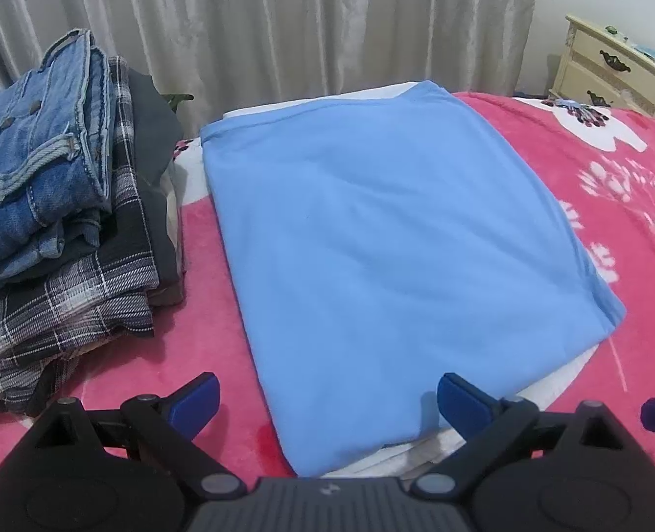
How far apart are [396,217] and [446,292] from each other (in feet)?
0.196

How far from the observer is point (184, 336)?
204 mm

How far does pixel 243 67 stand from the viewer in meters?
1.007

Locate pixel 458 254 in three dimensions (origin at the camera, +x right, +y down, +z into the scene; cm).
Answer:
(8.0, -0.7, 21.2)

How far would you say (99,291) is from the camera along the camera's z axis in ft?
0.473

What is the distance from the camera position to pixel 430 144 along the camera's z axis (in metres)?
0.266

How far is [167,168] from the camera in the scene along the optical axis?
0.233 metres

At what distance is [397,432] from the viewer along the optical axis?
15.5 centimetres

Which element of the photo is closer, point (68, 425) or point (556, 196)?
point (68, 425)

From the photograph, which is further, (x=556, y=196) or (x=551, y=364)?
(x=556, y=196)

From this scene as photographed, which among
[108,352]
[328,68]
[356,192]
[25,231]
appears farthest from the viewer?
[328,68]

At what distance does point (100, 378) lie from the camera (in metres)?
0.181

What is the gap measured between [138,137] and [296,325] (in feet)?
0.523

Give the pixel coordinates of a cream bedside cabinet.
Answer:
[619,75]

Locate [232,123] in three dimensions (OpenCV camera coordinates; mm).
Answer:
(-81, -124, 289)

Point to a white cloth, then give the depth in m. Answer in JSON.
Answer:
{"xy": [556, 383], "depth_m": 0.181}

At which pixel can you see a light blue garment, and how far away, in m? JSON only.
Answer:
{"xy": [375, 251], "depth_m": 0.213}

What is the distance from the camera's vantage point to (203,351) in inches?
7.78

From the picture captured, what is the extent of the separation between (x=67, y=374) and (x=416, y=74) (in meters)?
1.349

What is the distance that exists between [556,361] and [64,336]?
27.2cm
